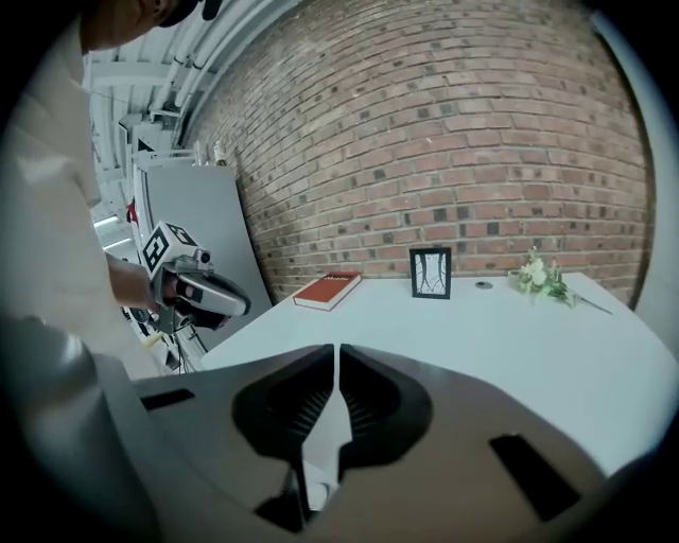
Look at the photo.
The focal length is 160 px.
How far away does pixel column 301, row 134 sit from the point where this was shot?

59.5 cm

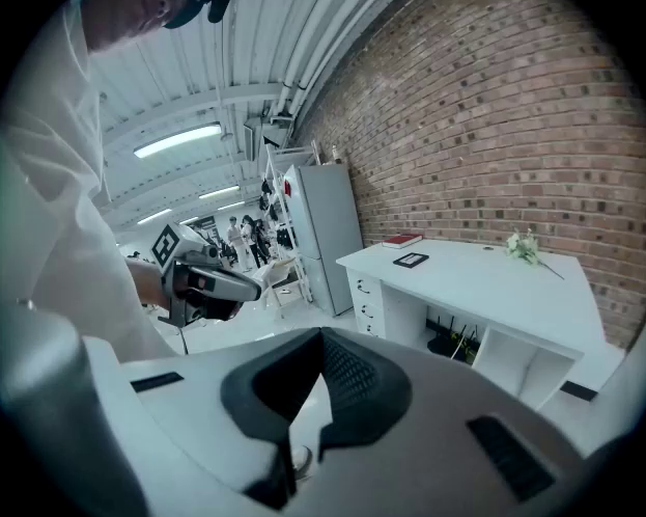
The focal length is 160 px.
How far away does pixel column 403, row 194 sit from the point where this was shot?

105.1 cm

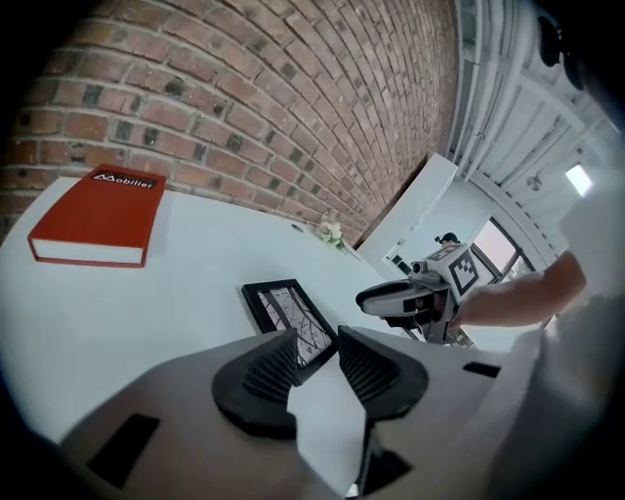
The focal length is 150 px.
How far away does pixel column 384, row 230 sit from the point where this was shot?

129.6 cm

